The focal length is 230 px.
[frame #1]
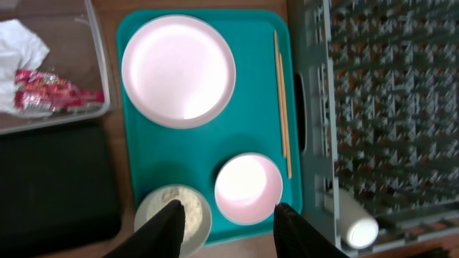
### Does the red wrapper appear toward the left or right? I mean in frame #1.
left

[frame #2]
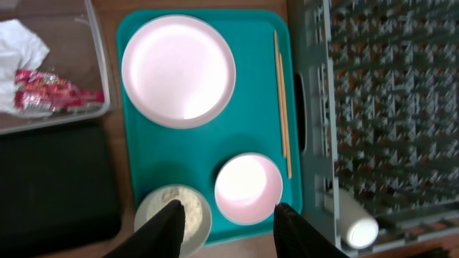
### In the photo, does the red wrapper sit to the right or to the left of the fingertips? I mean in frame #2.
left

